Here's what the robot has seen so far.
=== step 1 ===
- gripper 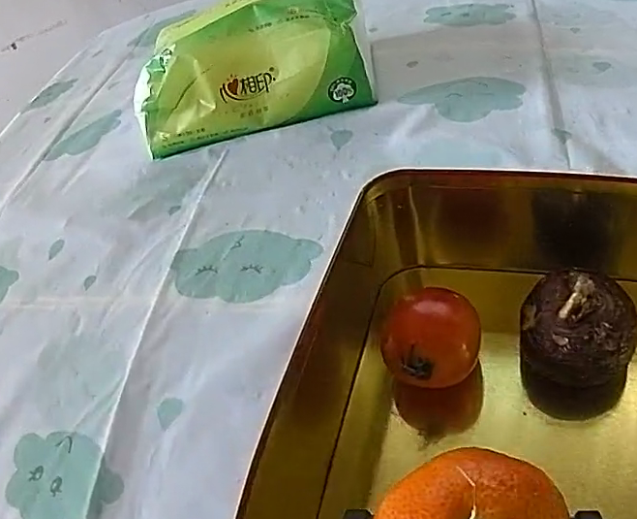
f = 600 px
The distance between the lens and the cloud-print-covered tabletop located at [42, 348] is 267 mm.
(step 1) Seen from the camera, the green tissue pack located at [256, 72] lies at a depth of 322 mm.
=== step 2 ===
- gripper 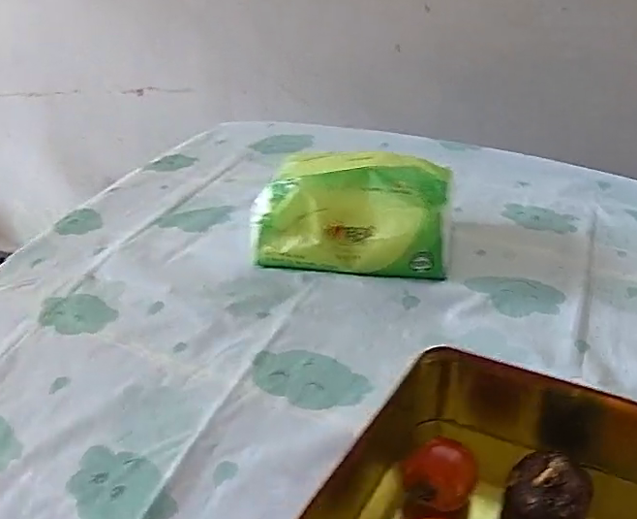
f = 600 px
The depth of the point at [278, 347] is 351 mm.
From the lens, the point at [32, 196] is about 1419 mm away.
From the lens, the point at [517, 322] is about 358 mm away.
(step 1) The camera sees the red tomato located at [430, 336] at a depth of 177 mm.
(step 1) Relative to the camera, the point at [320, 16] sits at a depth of 310 mm.
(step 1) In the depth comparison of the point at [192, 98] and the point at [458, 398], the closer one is the point at [458, 398].
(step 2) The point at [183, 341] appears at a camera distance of 362 mm.
